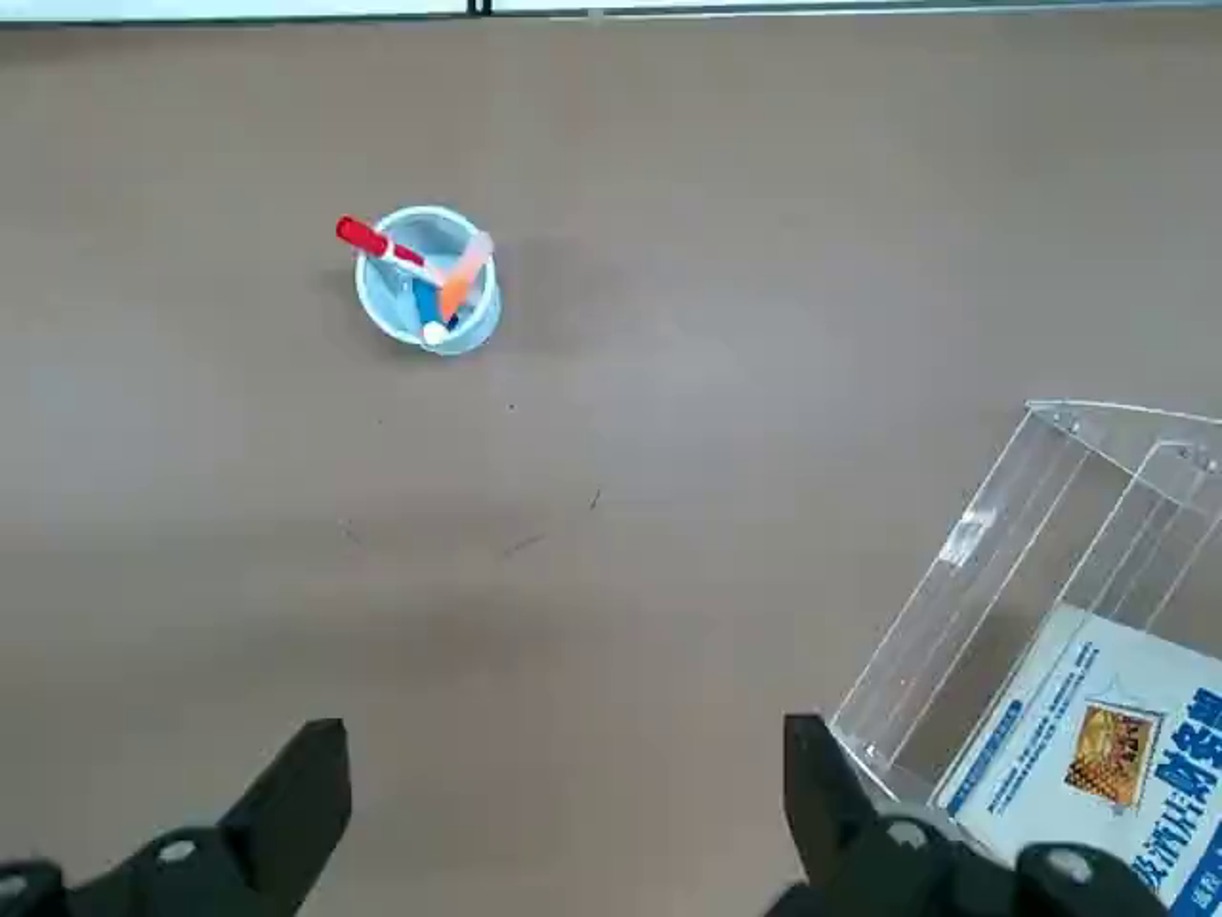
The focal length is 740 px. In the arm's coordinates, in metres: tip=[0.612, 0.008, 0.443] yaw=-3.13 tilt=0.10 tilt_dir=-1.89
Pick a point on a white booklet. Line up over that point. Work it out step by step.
White booklet: pixel (1096, 753)
Spot straight below the gripper: (587, 518)
Offset right in the image ≈ 0.311 m
Offset up in the image ≈ -0.131 m
Image right, in the arm's axes = (cos(yaw), sin(yaw)) = (cos(-3.13), sin(-3.13)) = (-1.000, -0.012)
Image up, in the arm's axes = (-sin(yaw), cos(yaw)) = (0.012, -1.000)
Move = offset right * image right + offset up * image up = 0.311 * (-1.000, -0.012) + (-0.131) * (0.012, -1.000) = (-0.313, 0.127) m
Target = tip + move = (0.612, 0.008) + (-0.313, 0.127) = (0.299, 0.135) m
Distance to move = sqrt((-0.313)^2 + 0.127^2) = 0.338 m
Already lined up (within 0.02 m)? 0.338 >= 0.02, so no
